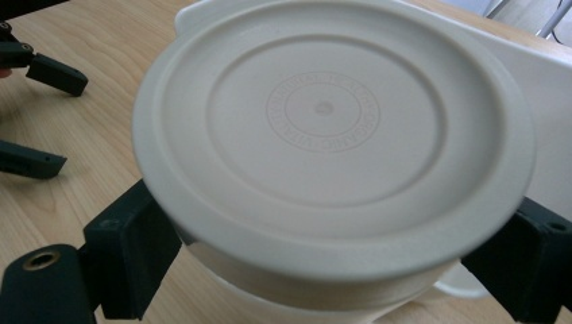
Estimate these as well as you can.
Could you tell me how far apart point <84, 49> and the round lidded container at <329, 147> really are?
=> 363 mm
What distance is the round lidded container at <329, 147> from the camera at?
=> 70 mm
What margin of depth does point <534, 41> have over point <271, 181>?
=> 282 mm
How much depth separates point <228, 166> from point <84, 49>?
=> 255 mm
